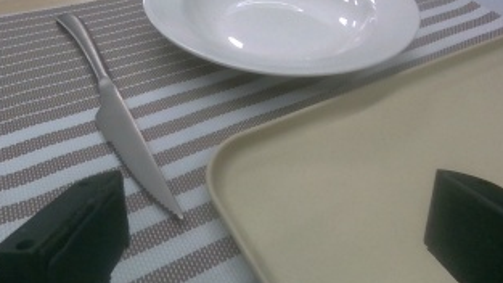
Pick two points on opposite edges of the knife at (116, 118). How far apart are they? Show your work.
True size ≈ 2.1 cm
Opposite edges: (98, 128), (128, 112)
Apparent size = √((128 − 98)² + (128 − 112)²) = 34 px
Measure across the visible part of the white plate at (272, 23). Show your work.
True size ≈ 18.9 cm
Opposite edges: (153, 23), (418, 23)
Apparent size = 418 − 153 = 265 px
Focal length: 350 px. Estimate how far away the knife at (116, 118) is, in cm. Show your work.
Depth = focal length × true size / apparent size = 350 × 2.1 / 34 = 21.6 cm
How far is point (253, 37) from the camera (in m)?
0.28
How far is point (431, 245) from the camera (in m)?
0.09
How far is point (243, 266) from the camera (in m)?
0.17
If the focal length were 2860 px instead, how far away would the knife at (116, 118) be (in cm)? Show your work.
Depth = focal length × true size / apparent size = 2860 × 2.1 / 34 = 176.6 cm
